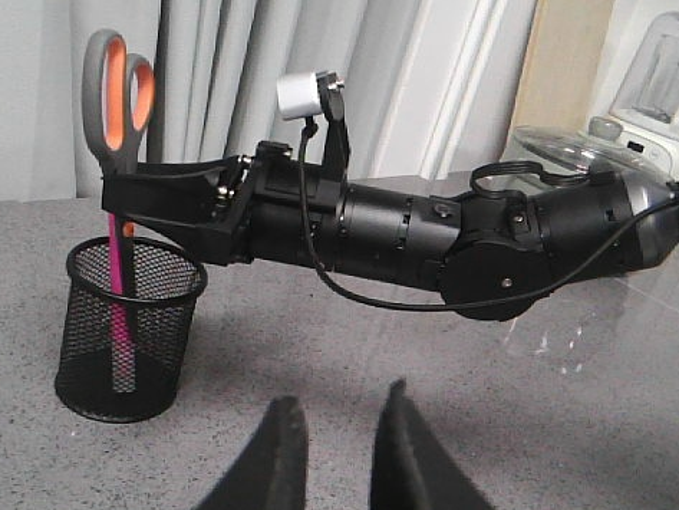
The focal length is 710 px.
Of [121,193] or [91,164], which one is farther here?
[91,164]

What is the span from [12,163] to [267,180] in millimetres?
394

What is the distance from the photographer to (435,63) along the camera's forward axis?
3.534ft

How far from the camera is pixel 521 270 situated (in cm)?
39.0

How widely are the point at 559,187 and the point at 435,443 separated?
34.5 centimetres

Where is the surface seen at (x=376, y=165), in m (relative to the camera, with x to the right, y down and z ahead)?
(0.058, -0.139, 1.098)

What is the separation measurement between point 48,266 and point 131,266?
19.2 centimetres

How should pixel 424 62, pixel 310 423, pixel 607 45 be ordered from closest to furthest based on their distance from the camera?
1. pixel 310 423
2. pixel 424 62
3. pixel 607 45

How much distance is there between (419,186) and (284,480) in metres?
1.057

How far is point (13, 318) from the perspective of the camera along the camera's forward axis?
1.740ft

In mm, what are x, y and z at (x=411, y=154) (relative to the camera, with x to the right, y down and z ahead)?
(117, -163, 1144)

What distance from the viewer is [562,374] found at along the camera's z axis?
692mm

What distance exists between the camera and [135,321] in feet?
1.420

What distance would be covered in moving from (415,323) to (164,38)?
1.335 ft

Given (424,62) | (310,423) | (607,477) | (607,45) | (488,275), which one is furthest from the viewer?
(607,45)

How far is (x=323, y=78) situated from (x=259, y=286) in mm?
335

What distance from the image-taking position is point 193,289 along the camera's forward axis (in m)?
0.457

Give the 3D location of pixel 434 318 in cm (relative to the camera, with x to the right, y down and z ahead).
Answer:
(9.7, 6.5, 72.3)

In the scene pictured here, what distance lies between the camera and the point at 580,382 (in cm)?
68.8

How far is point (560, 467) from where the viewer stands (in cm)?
55.7

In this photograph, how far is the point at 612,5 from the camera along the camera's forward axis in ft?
4.431

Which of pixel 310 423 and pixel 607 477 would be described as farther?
pixel 607 477

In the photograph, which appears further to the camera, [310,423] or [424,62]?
[424,62]
